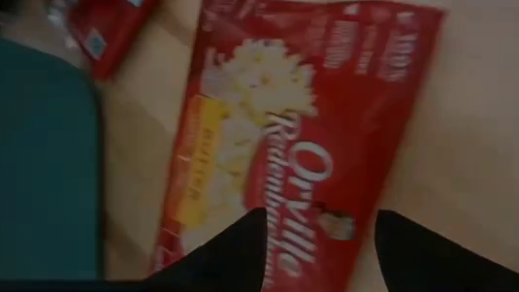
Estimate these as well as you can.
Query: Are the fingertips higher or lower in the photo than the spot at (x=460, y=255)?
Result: Higher
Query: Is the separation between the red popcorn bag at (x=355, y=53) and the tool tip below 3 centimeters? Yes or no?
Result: No
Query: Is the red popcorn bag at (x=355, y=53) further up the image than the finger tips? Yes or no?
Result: Yes
